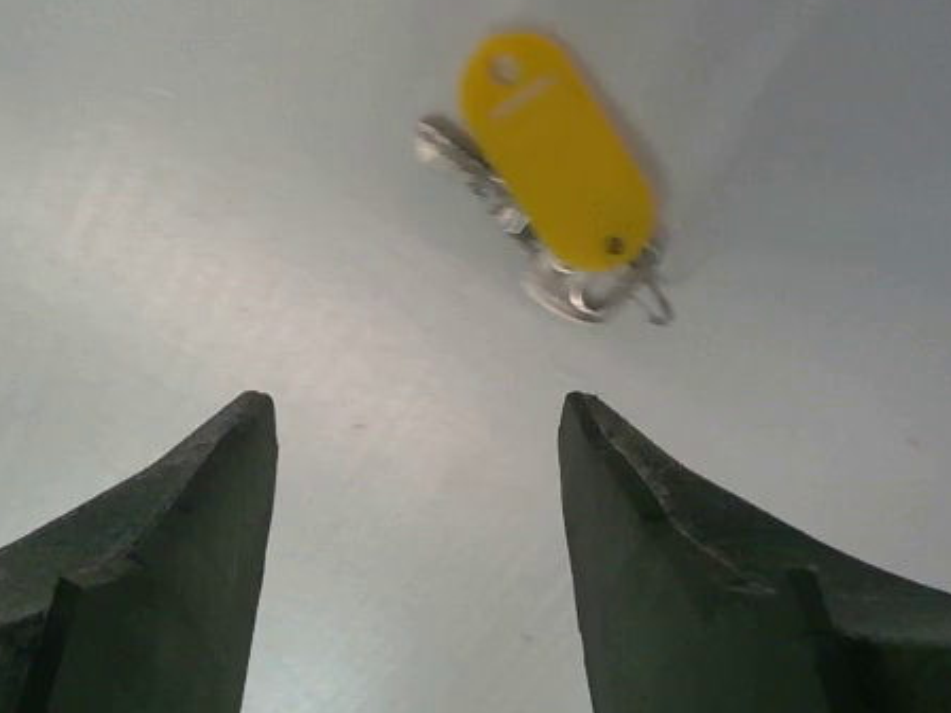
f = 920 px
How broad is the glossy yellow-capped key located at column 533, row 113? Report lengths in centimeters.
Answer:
Approx. 2.3 centimeters.
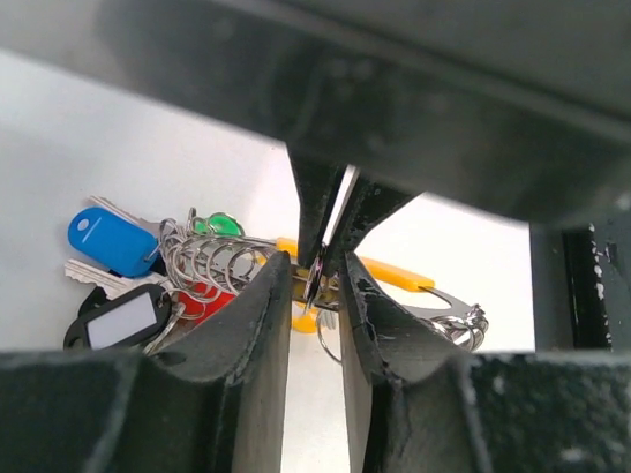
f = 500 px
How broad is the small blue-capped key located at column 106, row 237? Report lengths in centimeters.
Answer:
Approx. 2.1 centimeters.
